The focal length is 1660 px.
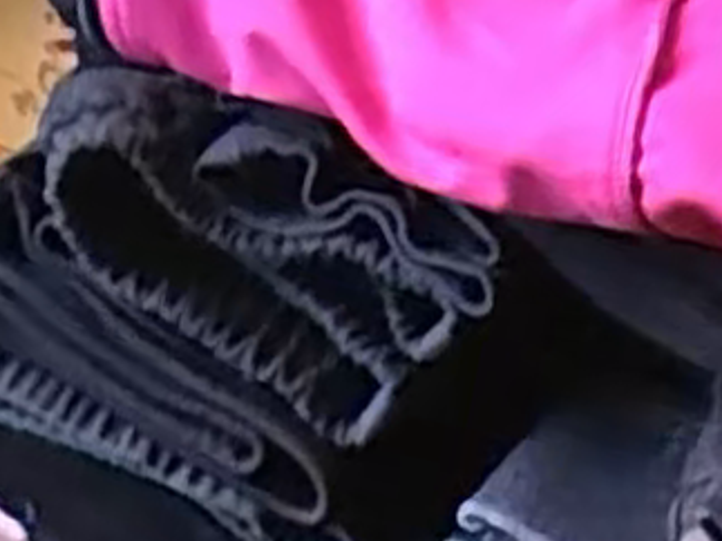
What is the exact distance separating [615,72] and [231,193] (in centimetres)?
12.8

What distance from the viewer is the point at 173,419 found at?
0.49 m

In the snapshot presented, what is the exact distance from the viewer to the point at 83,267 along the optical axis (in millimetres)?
489

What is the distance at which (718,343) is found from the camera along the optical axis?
43.2 cm

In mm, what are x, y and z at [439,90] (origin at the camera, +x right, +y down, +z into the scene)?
(20, -47, 432)

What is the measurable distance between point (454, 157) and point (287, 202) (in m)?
0.07

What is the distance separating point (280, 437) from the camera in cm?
47.9

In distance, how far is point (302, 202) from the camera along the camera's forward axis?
1.565 feet

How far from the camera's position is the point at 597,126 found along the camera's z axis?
402 millimetres

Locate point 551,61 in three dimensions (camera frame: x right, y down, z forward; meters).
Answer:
(0.048, -0.053, 0.419)

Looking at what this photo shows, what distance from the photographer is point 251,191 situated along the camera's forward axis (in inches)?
18.93

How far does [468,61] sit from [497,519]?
0.13 m

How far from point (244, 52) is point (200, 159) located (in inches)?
1.45

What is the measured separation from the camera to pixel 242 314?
48.4 centimetres

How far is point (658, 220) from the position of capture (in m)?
0.40

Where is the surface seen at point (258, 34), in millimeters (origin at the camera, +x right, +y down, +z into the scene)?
(-28, -65, 457)
